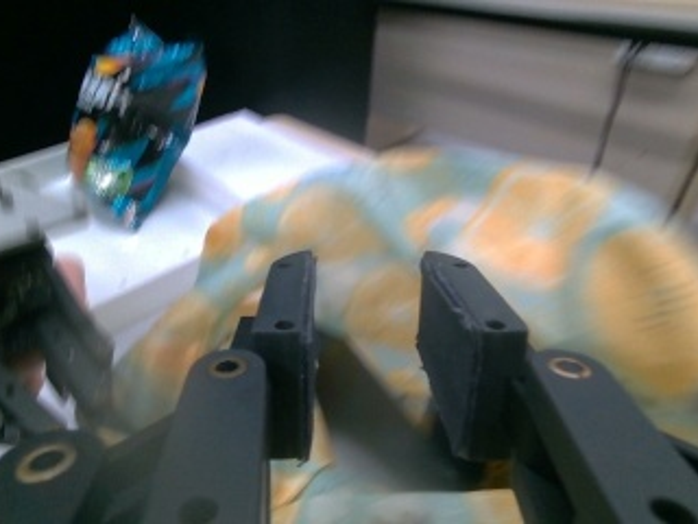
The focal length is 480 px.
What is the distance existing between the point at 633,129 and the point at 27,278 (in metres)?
1.486

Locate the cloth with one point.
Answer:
(539, 239)

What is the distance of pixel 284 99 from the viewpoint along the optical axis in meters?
1.257

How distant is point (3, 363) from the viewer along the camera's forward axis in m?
0.191

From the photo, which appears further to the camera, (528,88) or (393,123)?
(393,123)

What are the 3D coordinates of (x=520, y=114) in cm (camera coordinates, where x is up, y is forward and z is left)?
(45.7, 149.1, -52.9)

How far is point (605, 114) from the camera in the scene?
4.386ft

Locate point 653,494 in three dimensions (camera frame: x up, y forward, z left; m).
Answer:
(-0.025, 0.052, -0.032)

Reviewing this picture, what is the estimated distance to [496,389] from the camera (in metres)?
0.078

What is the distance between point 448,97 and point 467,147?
0.183 meters

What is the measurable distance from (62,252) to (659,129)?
4.656 feet

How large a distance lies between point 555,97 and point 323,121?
67.5 cm

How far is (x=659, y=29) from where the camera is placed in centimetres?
91.0

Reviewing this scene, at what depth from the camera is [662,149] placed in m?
1.299

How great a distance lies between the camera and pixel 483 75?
1.512 m

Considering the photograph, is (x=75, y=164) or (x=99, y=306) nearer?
(x=99, y=306)

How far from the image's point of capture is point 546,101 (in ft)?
4.662

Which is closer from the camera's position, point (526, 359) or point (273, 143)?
point (526, 359)
